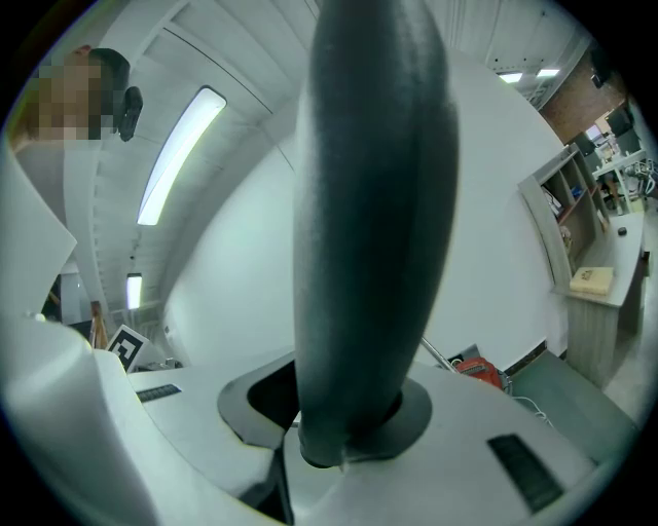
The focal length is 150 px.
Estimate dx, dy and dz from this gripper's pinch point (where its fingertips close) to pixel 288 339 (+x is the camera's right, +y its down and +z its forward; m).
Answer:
(-0.276, 0.465, 0.883)

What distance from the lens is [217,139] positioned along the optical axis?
93.1 centimetres

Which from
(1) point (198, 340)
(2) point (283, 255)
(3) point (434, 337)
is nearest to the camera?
(3) point (434, 337)

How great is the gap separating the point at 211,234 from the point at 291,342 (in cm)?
121.8

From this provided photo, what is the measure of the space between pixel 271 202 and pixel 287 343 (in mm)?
984

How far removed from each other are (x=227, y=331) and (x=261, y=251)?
2.855ft

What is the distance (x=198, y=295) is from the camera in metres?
1.36

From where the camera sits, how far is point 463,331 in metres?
0.64

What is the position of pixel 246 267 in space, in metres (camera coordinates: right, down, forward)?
(-0.631, 0.025, 1.094)

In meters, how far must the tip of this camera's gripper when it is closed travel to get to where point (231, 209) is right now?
1.42

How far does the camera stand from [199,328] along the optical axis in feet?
4.62

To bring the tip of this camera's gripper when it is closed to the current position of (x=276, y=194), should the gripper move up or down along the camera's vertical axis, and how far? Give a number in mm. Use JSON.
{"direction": "up", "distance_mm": 533}

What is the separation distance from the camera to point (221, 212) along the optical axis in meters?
1.19

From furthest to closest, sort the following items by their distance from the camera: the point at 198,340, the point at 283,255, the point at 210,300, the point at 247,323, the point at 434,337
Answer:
the point at 198,340
the point at 210,300
the point at 247,323
the point at 283,255
the point at 434,337

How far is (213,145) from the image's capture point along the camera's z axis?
95.4cm

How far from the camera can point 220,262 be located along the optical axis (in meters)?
1.21

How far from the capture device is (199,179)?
1133 mm

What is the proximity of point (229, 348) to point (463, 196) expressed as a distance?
2104mm

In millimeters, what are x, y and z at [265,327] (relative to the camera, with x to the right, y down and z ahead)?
(-469, 464, 1052)

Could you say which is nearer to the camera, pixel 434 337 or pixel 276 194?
pixel 434 337

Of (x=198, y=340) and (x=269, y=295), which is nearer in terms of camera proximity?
(x=269, y=295)

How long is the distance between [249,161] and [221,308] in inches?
51.82

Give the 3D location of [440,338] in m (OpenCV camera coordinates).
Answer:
(0.593, 0.397, 0.679)

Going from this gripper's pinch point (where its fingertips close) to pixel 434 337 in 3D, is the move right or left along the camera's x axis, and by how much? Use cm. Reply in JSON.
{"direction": "right", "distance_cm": 56.6}

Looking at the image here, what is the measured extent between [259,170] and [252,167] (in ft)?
0.32

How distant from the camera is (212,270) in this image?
125.6 cm

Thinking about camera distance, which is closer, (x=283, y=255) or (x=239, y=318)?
(x=283, y=255)
